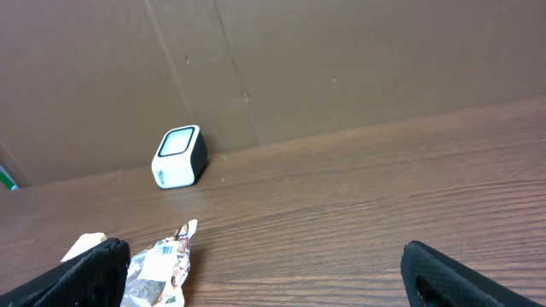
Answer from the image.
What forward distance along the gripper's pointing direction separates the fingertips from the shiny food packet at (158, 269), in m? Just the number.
0.170
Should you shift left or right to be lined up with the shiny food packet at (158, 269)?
left
